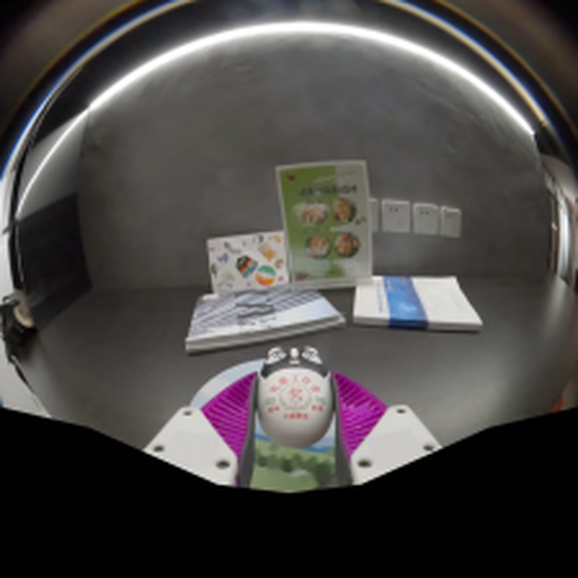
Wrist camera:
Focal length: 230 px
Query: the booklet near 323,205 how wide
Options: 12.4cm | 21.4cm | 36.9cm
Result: 21.4cm
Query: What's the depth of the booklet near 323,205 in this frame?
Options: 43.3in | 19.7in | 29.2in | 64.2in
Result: 19.7in
